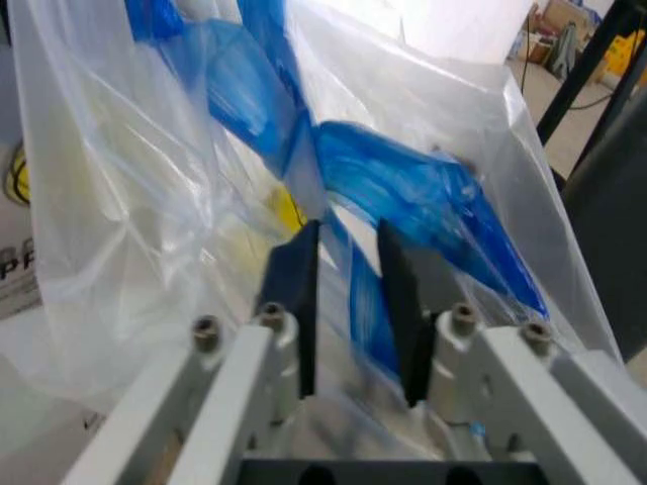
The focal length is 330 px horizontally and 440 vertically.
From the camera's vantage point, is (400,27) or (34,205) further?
(400,27)

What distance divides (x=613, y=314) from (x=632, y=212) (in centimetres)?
12.0

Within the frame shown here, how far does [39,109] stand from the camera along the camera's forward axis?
19.8 centimetres

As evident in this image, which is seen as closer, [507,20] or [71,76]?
[71,76]

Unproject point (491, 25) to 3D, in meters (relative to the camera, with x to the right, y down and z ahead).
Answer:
(0.215, -0.206, 0.410)

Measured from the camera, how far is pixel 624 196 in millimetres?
472

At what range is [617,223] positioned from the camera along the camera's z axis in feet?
1.57

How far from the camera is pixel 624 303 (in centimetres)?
48.9

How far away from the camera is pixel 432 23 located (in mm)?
358

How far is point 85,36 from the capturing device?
0.20m

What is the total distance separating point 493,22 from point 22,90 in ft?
1.54

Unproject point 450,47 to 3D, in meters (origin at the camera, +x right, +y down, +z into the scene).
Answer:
(0.156, -0.177, 0.394)

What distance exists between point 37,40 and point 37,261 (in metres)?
0.12

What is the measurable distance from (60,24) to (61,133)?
0.05m

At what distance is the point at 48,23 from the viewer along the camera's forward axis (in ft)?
0.60

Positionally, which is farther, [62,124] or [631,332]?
[631,332]

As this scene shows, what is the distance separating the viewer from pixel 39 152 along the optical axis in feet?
0.68

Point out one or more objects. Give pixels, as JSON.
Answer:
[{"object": "bag", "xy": [404, 182]}]
